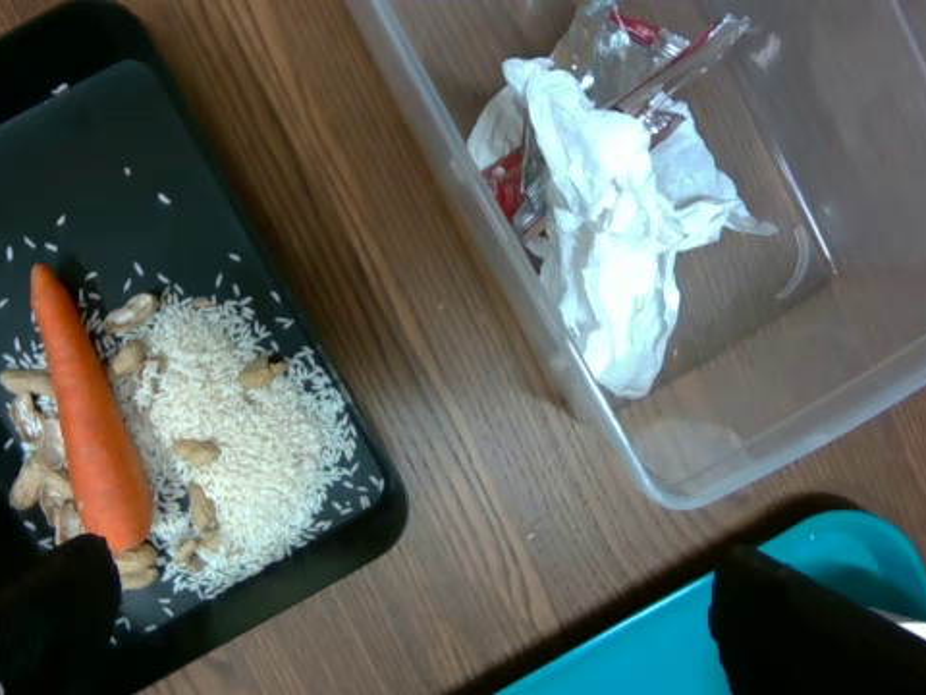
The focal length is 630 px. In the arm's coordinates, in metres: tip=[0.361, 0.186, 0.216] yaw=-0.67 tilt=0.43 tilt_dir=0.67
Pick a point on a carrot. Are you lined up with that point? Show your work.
Carrot: pixel (103, 460)
Spot straight below the gripper: (372, 398)
Gap right in the image ~ -0.122 m
Gap up in the image ~ -0.025 m
Image right, in the arm's axes = (cos(yaw), sin(yaw)) = (cos(-0.67), sin(-0.67)) = (0.784, -0.621)
Image up, in the arm's axes = (-sin(yaw), cos(yaw)) = (0.621, 0.784)
Move = gap right * image right + gap up * image up = -0.122 * (0.784, -0.621) + (-0.025) * (0.621, 0.784) = (-0.111, 0.056) m
Target = tip + move = (0.361, 0.186) + (-0.111, 0.056) = (0.250, 0.242) m
Distance to move = sqrt((-0.111)**2 + 0.056**2) = 0.124 m
Lined up (within 0.02 m)? 0.124 >= 0.02, so no
